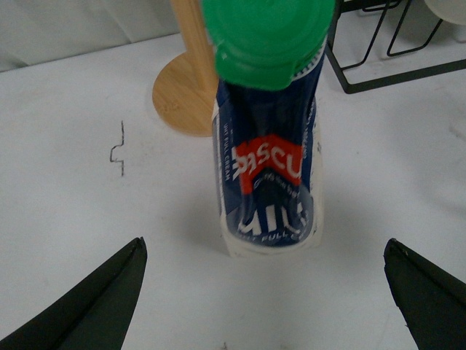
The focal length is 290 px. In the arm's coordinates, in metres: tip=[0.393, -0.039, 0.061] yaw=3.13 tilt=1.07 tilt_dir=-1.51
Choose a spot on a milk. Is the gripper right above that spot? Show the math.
Milk: pixel (266, 168)
Going straight down, the gripper lands at: (265, 302)
Error right in the image ≈ 0.004 m
Error up in the image ≈ 0.019 m
Image right, in the arm's axes = (cos(yaw), sin(yaw)) = (cos(3.13), sin(3.13)) = (-1.000, 0.012)
Image up, in the arm's axes = (-sin(yaw), cos(yaw)) = (-0.012, -1.000)
Move = error right × image right + error up × image up = 0.004 × (-1.000, 0.012) + 0.019 × (-0.012, -1.000) = (-0.004, -0.019) m
Target = tip + move = (0.393, -0.039) + (-0.004, -0.019) = (0.389, -0.058) m
Length of the move = √((-0.004)² + (-0.019)²) = 0.019 m
Lined up (within 0.02 m)? 0.019 < 0.02, so yes
